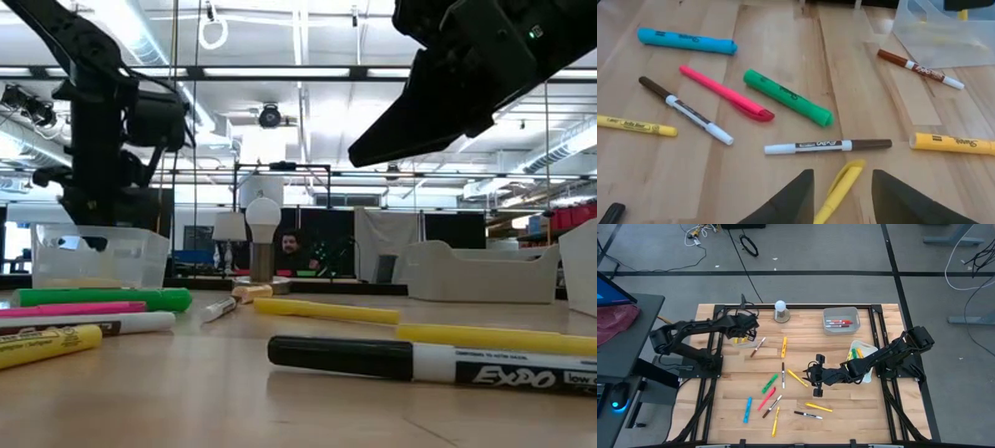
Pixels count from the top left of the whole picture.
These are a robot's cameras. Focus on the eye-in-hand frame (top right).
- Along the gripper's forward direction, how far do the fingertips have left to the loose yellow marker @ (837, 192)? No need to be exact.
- 10 cm
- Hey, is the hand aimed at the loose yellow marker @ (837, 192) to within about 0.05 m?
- Nope
